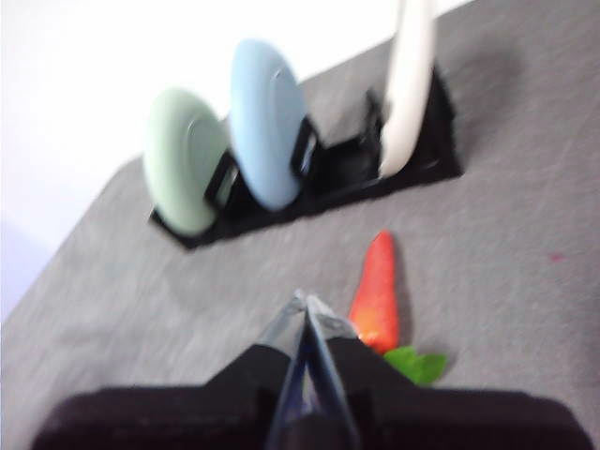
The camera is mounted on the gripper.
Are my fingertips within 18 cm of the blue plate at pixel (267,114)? nope
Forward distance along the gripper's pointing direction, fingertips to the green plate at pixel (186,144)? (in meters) 0.400
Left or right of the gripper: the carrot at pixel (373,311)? right
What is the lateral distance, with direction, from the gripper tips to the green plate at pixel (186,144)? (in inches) 5.8 to the left
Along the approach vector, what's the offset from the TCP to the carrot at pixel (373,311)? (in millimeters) 181
